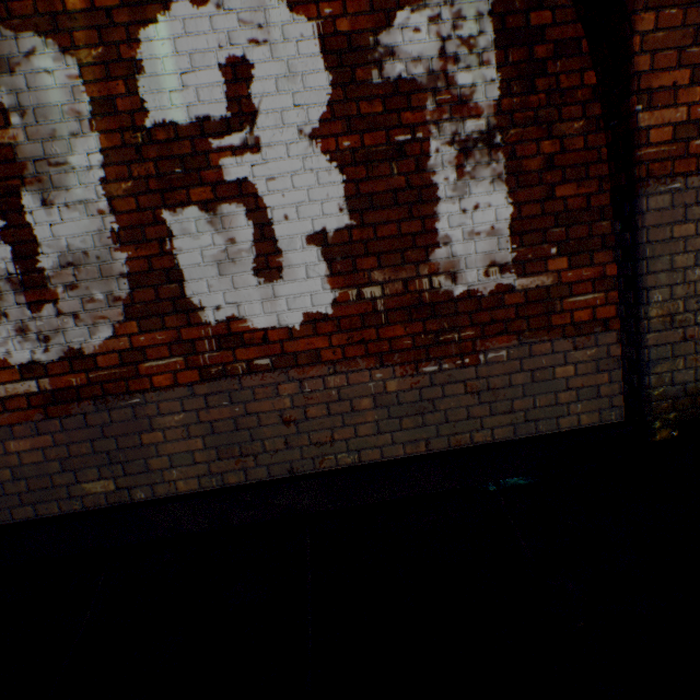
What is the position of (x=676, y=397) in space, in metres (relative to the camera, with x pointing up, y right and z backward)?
(-0.31, 2.14, -2.30)

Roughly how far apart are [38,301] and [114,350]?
0.53m

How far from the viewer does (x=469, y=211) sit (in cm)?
225

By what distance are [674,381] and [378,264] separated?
2.07m

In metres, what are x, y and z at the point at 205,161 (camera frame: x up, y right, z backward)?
(1.14, -0.88, -2.12)

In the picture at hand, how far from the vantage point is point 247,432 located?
2354 millimetres

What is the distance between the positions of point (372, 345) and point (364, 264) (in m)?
0.53

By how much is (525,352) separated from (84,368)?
9.52 ft

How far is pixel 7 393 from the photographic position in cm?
223

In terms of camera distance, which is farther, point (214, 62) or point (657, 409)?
point (657, 409)

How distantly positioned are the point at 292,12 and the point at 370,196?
112cm

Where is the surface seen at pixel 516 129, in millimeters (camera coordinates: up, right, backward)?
(1385, 1048, -2199)

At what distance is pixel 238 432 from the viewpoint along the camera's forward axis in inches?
92.5

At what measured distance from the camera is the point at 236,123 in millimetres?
2104

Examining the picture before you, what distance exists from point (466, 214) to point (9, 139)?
2773 millimetres

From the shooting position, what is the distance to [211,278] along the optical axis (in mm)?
2211

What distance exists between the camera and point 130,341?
223cm

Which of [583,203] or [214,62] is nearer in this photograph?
[214,62]

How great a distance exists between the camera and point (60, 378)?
2240 millimetres

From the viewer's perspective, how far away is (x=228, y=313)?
2246 mm

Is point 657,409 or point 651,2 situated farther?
point 657,409
